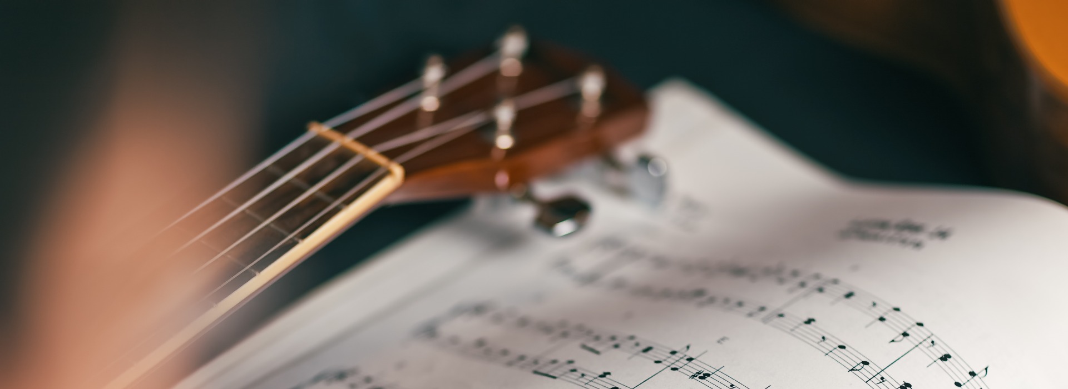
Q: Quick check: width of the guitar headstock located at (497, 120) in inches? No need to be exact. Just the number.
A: 2
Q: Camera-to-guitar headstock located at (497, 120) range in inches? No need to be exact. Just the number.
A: 19
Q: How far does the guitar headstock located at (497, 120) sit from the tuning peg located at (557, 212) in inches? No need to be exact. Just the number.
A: 2
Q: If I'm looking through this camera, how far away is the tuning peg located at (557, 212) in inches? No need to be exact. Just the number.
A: 19
